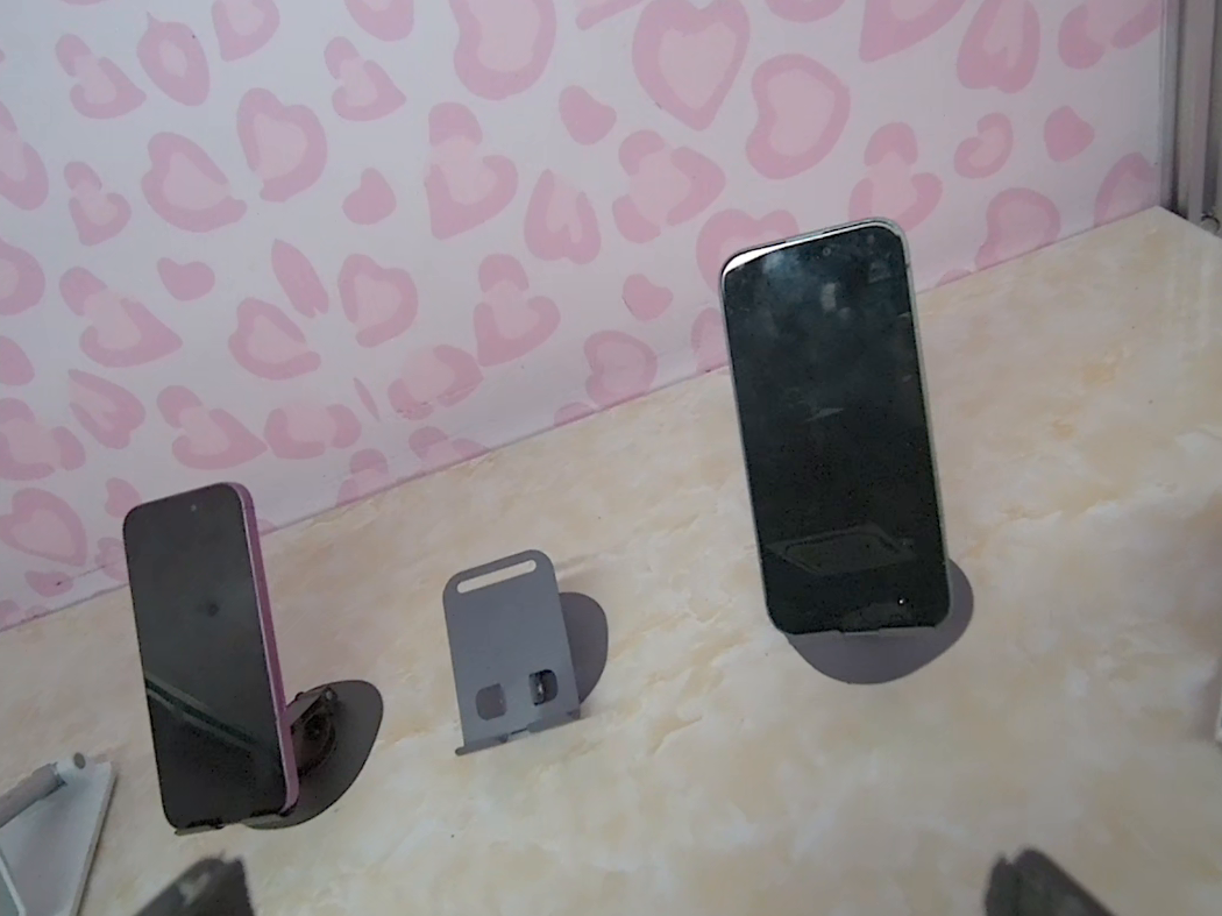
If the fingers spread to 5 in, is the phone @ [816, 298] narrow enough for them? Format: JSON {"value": true}
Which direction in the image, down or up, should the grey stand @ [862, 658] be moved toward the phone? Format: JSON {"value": "up"}
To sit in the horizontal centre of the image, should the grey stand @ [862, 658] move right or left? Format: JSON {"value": "left"}
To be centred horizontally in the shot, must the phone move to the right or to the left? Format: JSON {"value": "left"}
